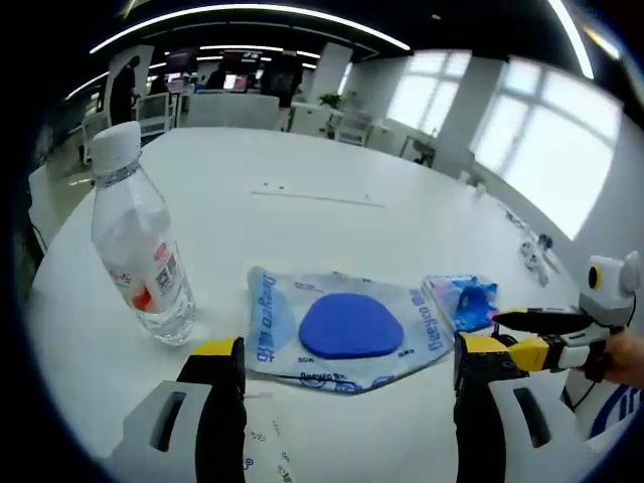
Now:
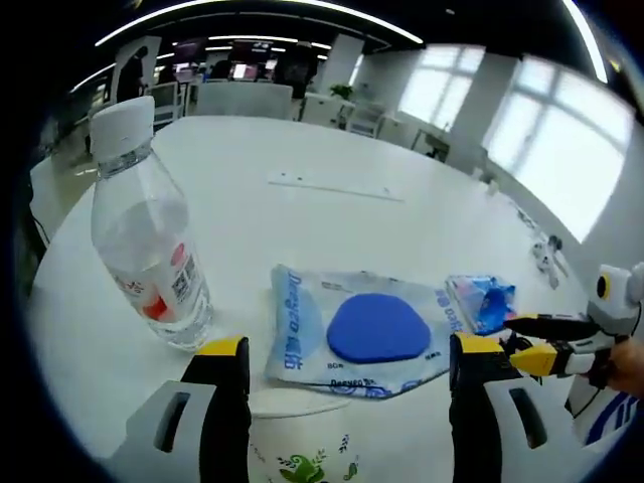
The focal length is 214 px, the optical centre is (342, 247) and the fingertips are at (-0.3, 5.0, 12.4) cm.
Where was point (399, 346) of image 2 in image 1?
[371, 343]
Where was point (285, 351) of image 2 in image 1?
[258, 345]
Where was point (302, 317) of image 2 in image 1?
[275, 314]
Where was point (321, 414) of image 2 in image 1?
[292, 405]
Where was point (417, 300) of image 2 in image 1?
[390, 299]
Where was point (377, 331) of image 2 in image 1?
[348, 328]
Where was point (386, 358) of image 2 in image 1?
[357, 354]
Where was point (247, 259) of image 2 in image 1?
[227, 263]
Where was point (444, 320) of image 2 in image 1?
[418, 318]
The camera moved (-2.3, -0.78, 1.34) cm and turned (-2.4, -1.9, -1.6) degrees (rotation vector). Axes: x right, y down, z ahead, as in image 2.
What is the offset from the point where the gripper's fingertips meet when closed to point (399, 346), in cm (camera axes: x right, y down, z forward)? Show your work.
Same point in image 1: (371, 343)
Lens distortion: too large to triangulate
Depth by eye ≈ 18.6 cm
Right of the camera ≈ 5.5 cm
Down from the camera ≈ 9.5 cm
From the fingertips = (right, down, depth) - fingertips = (5.5, 9.5, 18.6) - (-0.3, 5.0, 12.4) = (5.8, 4.5, 6.2) cm
Is that point where the fingertips would close? no
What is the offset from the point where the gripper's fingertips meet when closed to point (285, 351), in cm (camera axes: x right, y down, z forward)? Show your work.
Same point in image 1: (258, 345)
Lens distortion: too large to triangulate
Depth by eye ≈ 14.8 cm
Right of the camera ≈ -4.5 cm
Down from the camera ≈ 8.0 cm
From the fingertips = (right, down, depth) - fingertips = (-4.5, 8.0, 14.8) - (-0.3, 5.0, 12.4) = (-4.2, 3.0, 2.4) cm
Is that point where the fingertips would close? no
